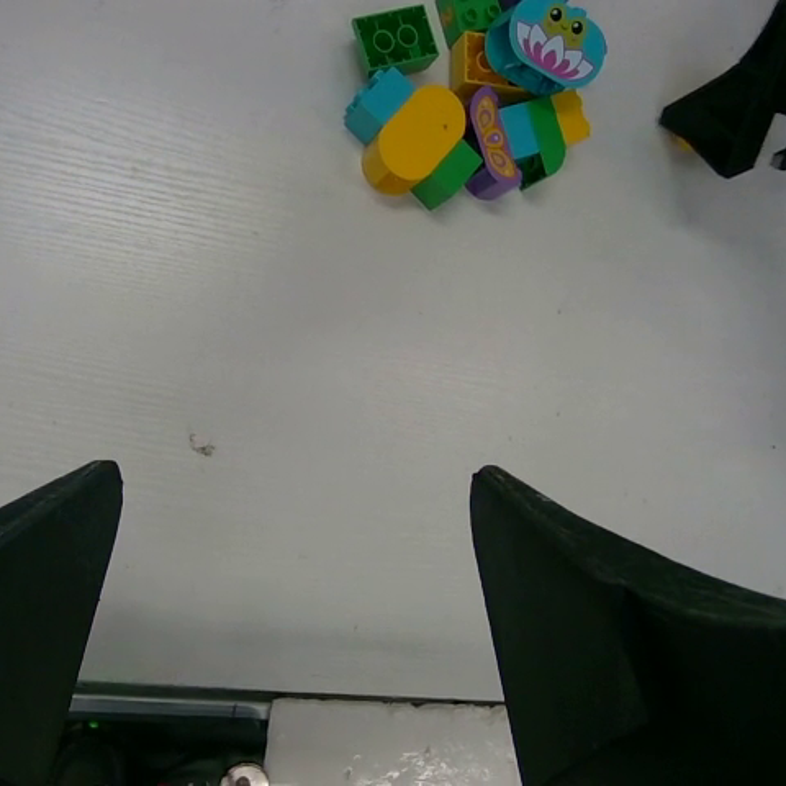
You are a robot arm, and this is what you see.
**Question:** What lateral offset separates the green brick at <395, 36> from the gripper's fingertips (inches)? Roughly is fine. Digits only. Count right as positive.
**Answer:** 2

**Question:** Would the green brick at <395, 36> remain out ahead of the end effector after it moves 6.8 in forward?
**Answer:** Yes.

